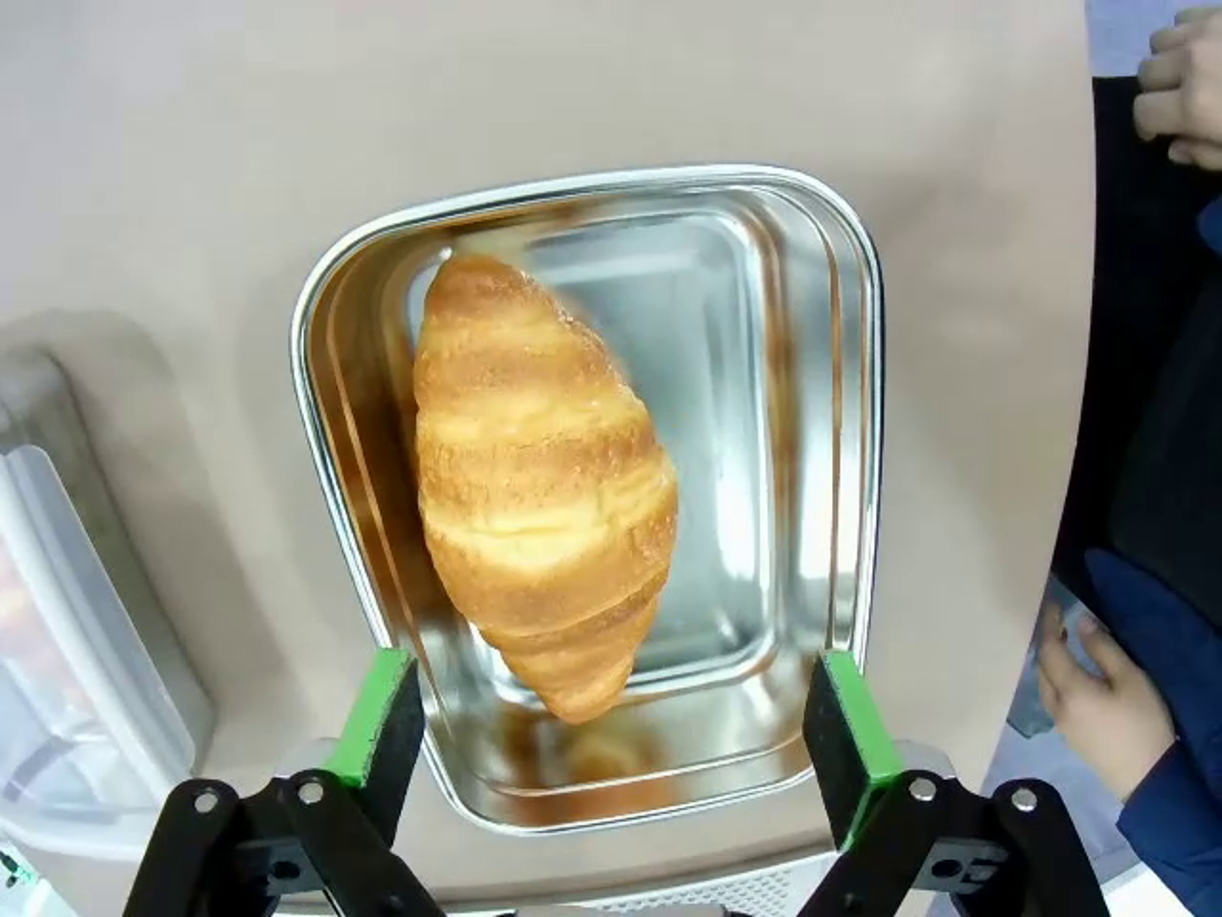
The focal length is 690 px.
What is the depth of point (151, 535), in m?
0.203
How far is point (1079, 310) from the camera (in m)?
0.207
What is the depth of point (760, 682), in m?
0.232
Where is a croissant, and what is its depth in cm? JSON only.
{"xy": [539, 505], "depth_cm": 15.8}
